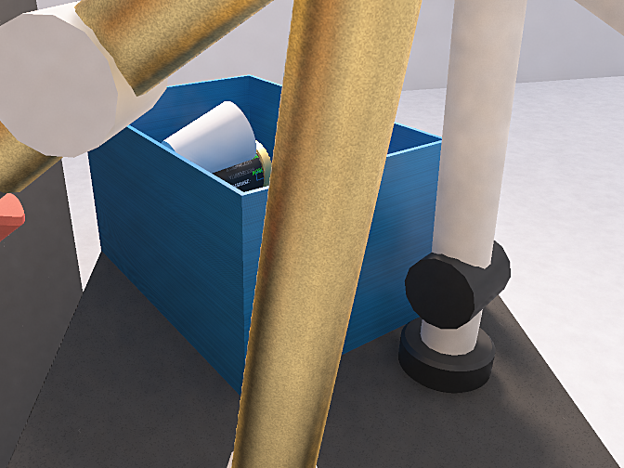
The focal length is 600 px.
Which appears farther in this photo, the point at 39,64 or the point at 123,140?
the point at 123,140

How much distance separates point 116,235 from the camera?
2.538 ft

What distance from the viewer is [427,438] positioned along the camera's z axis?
0.56 m

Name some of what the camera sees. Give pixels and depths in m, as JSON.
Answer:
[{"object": "cup", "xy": [215, 139], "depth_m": 0.711}]

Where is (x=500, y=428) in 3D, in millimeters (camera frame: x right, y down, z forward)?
(176, 182, 573)

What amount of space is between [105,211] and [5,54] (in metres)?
0.56

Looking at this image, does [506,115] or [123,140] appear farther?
[123,140]

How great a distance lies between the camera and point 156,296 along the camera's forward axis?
71.3 centimetres

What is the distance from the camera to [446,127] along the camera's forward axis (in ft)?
1.75

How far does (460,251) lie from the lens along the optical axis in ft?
1.84

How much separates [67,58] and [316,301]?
148 mm

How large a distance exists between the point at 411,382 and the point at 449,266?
142 millimetres

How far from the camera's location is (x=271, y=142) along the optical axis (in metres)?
0.89

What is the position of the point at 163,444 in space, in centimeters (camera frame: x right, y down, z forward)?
(-13.3, 19.0, 53.3)

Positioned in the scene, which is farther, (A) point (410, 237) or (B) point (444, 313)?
(A) point (410, 237)

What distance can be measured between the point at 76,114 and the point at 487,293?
0.43m

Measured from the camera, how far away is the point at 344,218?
248mm

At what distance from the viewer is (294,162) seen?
240mm
